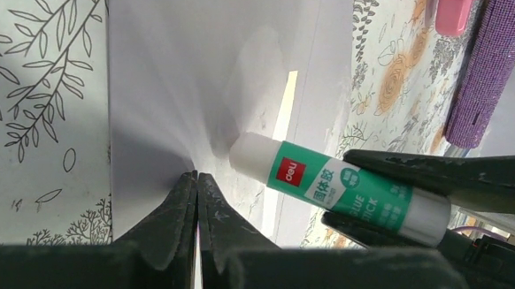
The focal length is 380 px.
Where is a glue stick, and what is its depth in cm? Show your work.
Location: (339, 186)
Opposite edges: (231, 148), (446, 225)
Span in pixels = sqrt((446 - 231)**2 + (225 - 148)**2) = 228 px
Real span ~ 7.9 cm
Depth = focal length * real span / span in pixels = 380 * 7.9 / 228 = 13.2 cm
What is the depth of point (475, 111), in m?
0.423
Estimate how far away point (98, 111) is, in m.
0.114
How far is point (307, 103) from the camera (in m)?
0.201
